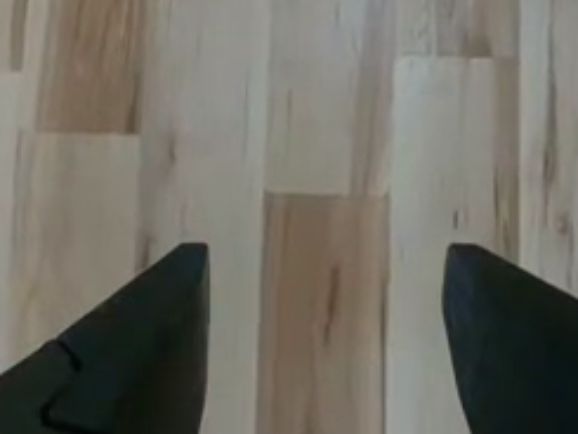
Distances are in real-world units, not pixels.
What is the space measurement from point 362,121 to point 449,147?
3.2 cm

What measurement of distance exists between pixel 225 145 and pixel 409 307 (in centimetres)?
8.4

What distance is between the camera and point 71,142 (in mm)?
268

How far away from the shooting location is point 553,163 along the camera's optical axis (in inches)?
10.48

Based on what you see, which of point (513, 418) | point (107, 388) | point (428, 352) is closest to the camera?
point (107, 388)

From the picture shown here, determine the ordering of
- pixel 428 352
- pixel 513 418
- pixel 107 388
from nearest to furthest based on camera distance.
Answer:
pixel 107 388 < pixel 513 418 < pixel 428 352

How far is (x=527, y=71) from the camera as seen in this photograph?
26.8 centimetres

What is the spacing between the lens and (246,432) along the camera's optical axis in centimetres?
26.2

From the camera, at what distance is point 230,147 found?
267 millimetres

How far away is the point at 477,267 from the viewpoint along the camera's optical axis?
0.325ft

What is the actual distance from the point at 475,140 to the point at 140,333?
0.686 ft

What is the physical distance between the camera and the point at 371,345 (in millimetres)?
263

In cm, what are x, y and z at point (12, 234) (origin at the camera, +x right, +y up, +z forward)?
(-9.7, -0.6, 26.7)

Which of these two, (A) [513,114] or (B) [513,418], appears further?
(A) [513,114]

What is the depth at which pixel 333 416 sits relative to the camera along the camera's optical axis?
26.2 cm

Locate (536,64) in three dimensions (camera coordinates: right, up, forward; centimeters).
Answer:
(8.7, 5.4, 26.8)

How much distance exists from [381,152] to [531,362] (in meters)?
0.19

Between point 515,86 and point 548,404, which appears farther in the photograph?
point 515,86

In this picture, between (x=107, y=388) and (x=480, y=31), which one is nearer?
(x=107, y=388)

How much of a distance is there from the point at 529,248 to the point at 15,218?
179mm

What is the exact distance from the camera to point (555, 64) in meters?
0.27

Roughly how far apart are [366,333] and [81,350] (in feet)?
0.65

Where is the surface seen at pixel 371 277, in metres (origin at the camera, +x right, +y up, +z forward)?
(0.028, -0.020, 0.264)
